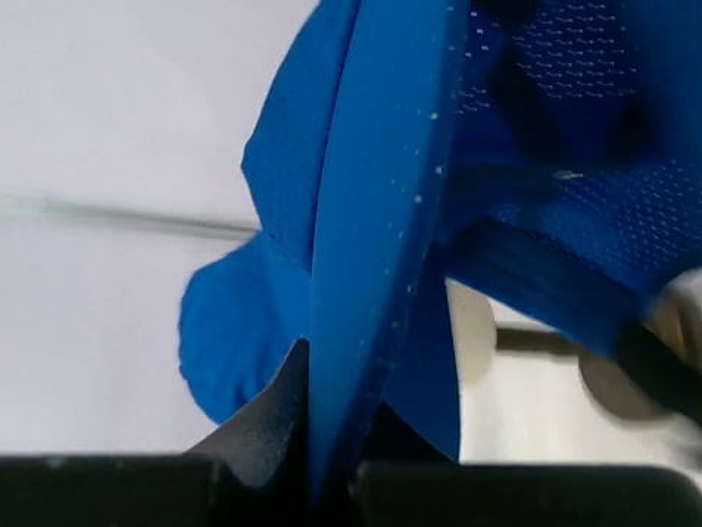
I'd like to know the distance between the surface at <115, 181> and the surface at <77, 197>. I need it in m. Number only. 0.104
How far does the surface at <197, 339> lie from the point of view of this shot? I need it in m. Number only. 0.455
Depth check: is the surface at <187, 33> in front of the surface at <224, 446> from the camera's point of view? No.
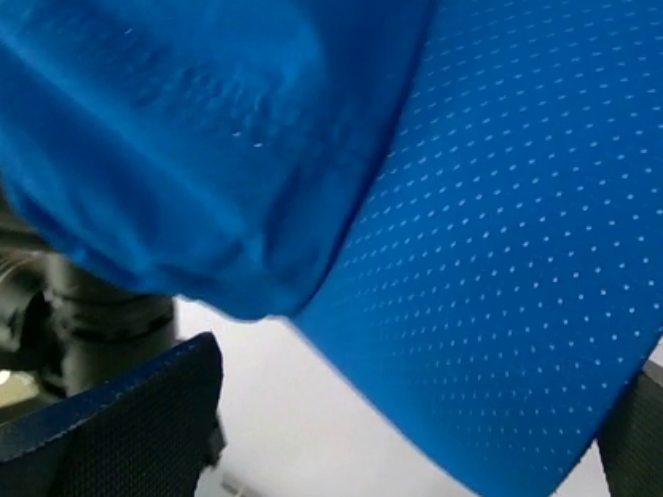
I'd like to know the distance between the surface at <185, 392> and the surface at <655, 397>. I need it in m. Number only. 0.091
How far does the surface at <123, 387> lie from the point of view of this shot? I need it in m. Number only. 0.111
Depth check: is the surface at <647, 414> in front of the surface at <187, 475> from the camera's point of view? Yes.
